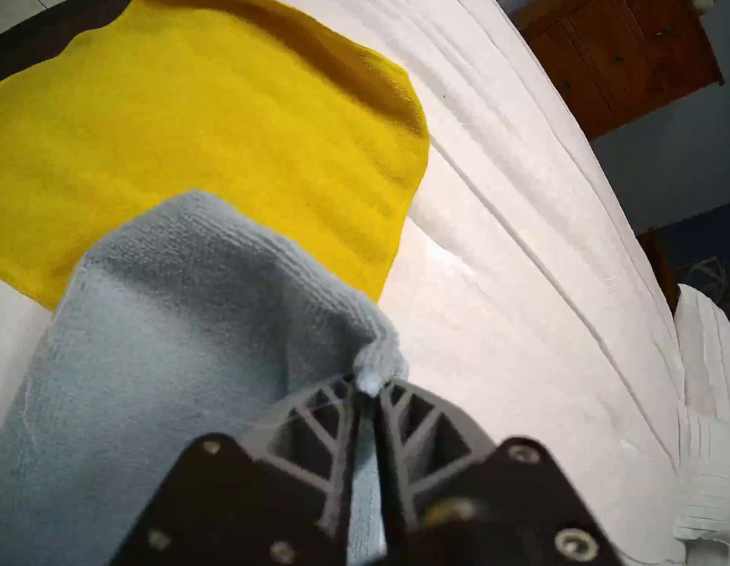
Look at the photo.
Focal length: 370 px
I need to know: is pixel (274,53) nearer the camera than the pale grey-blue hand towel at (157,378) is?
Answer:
No
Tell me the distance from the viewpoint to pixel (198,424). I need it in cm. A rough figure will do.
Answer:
Around 13 cm.
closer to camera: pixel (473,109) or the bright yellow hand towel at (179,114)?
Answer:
The bright yellow hand towel at (179,114) is closer to the camera.
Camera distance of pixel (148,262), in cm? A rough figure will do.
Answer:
It's roughly 12 cm from the lens.
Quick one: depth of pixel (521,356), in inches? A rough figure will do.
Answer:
Estimated at 12 in.
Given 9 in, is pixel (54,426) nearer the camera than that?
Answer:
Yes
